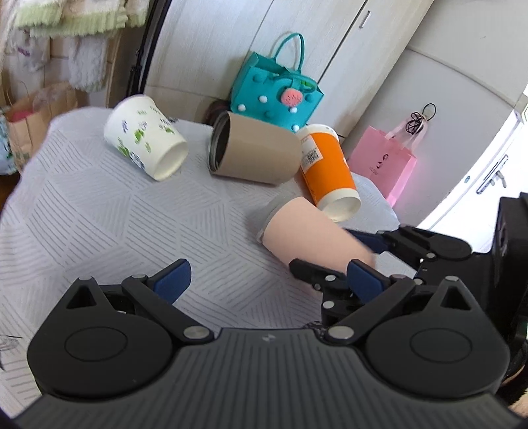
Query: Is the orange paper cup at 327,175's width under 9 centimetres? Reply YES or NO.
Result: YES
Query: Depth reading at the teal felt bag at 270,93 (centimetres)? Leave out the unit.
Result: 76.1
